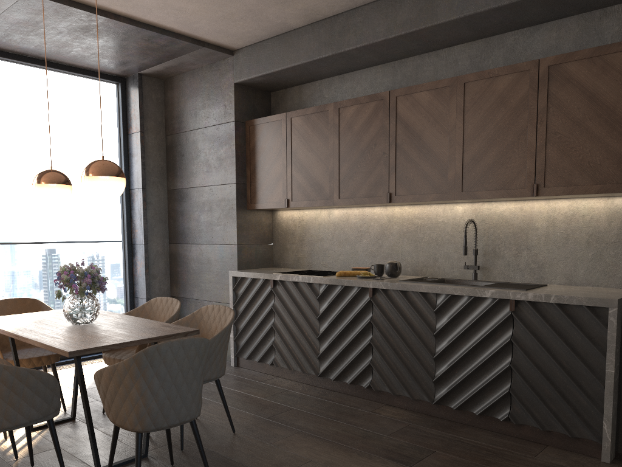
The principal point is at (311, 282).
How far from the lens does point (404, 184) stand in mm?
4140

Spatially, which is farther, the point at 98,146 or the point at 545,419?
the point at 98,146

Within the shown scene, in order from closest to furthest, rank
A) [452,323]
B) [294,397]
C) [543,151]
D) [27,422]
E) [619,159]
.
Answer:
[27,422] → [619,159] → [543,151] → [452,323] → [294,397]

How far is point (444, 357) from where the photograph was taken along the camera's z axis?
3.78 m

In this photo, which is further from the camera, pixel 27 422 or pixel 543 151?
pixel 543 151

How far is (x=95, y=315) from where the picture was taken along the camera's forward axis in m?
3.33

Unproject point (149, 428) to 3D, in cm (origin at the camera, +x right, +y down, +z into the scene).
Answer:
(-77, 70, 255)

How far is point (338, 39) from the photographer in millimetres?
4288

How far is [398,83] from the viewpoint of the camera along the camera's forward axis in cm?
450

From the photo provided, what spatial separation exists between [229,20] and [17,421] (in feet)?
11.2

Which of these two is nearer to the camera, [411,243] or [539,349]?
[539,349]

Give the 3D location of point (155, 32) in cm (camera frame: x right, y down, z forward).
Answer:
(-131, -210, 452)

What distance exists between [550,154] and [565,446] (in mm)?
1814

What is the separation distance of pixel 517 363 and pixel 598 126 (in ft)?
5.00

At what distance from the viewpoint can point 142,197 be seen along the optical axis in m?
5.80

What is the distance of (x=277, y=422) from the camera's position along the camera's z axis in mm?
3781

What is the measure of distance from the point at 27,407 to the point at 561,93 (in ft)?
11.5

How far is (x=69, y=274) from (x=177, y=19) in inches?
94.1

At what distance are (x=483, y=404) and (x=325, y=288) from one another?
1537 millimetres

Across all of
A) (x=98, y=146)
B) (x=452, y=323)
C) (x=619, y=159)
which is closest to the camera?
(x=619, y=159)

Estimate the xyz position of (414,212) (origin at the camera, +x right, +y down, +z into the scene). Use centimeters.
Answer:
(87, -59, 449)

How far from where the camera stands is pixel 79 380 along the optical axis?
9.50 ft

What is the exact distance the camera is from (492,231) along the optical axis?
4.06m
